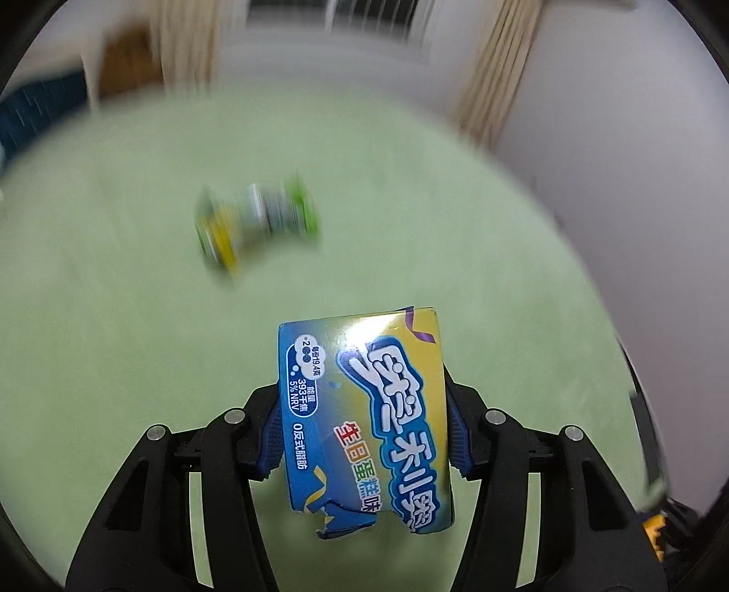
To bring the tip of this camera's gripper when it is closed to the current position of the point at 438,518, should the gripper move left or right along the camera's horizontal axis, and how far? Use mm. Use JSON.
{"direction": "right", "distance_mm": 23}

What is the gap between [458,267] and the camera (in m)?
0.334

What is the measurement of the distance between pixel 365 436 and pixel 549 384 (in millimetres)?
248

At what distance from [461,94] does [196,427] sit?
240.2 centimetres

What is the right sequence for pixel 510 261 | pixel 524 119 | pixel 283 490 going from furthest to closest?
pixel 524 119
pixel 510 261
pixel 283 490

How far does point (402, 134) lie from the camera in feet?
2.359

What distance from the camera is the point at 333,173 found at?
44.1 centimetres

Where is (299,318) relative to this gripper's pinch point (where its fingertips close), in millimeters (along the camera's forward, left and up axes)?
(108, 59, 17)

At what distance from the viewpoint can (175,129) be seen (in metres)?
0.522

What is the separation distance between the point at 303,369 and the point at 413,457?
48mm

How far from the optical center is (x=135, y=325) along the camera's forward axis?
190mm

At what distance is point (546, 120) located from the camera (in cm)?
138.8

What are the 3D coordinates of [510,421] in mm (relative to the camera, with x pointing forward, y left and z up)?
(74, -44, -39)

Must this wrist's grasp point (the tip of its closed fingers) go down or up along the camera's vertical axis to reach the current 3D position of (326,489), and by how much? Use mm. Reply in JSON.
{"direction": "down", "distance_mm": 26}

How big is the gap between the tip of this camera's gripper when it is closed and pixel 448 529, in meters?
0.137

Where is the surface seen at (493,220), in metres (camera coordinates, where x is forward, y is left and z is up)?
(0.455, -0.221, 0.136)

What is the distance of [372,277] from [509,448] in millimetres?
239

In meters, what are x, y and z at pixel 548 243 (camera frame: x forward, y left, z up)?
(0.463, -0.347, 0.103)

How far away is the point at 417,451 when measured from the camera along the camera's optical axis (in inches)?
3.18

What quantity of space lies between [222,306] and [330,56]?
2055 mm

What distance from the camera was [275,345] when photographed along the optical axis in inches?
8.47

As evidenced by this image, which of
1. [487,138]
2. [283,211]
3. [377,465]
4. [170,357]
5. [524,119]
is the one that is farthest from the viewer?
[487,138]

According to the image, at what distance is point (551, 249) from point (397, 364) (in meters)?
0.500

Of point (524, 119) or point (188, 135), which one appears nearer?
point (188, 135)

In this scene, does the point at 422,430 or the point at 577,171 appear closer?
the point at 422,430

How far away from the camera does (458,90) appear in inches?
66.33
